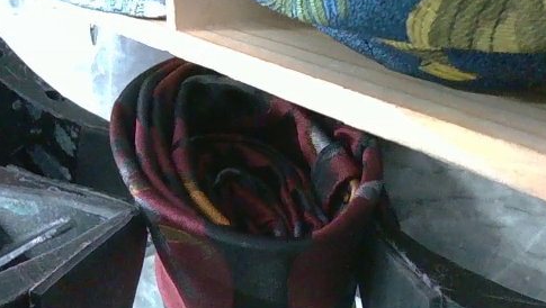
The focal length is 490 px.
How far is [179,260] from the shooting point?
0.118 meters

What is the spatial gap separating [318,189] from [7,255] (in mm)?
116

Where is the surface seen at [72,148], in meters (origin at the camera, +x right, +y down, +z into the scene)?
(-0.085, -0.002, 0.206)

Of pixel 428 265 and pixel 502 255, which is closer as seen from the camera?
pixel 428 265

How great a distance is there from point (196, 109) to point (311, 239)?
57mm

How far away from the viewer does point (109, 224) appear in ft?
0.422

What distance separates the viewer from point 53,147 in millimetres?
210

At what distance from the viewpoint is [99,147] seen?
201 millimetres

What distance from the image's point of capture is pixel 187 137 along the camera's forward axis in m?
0.136

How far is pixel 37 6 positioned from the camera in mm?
355

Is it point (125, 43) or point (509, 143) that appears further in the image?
point (125, 43)

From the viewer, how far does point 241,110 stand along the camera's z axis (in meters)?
0.146

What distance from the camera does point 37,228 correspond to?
0.165 metres

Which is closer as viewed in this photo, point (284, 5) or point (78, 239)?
point (284, 5)

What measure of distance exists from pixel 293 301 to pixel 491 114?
2.65 inches

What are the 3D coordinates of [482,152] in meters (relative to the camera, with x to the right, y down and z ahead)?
(0.028, 0.000, 0.065)

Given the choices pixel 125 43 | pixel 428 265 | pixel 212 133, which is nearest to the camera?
pixel 428 265

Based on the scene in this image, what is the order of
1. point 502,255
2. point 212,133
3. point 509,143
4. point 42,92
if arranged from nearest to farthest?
point 509,143, point 502,255, point 212,133, point 42,92

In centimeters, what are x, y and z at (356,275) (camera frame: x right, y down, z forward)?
(2.2, 3.2, 12.9)

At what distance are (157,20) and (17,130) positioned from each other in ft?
0.381

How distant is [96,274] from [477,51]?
0.291ft

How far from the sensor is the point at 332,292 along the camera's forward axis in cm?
12.2
